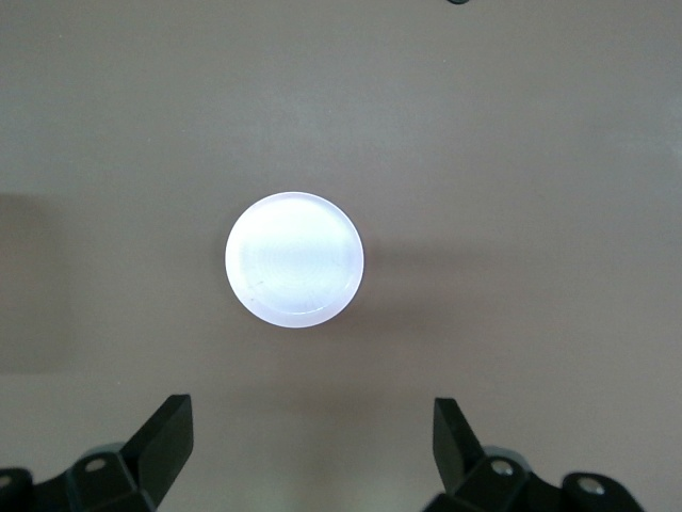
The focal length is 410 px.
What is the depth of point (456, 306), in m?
0.579
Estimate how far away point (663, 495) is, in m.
0.631
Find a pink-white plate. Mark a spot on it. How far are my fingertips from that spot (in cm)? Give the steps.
Where the fingertips would meet: pixel (316, 407), depth ≈ 16.4 cm
Pink-white plate: pixel (293, 260), depth ≈ 55.9 cm
Forward = object depth − fingertip depth = 55.9 − 16.4 = 39.5 cm
Right of the fingertips ≈ -5.7 cm
Down from the fingertips ≈ -5.6 cm
Distance = √(forward² + right² + down²) = √(39.5² + (-5.7)² + (-5.6)²) = 40.3 cm
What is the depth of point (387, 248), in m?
0.563
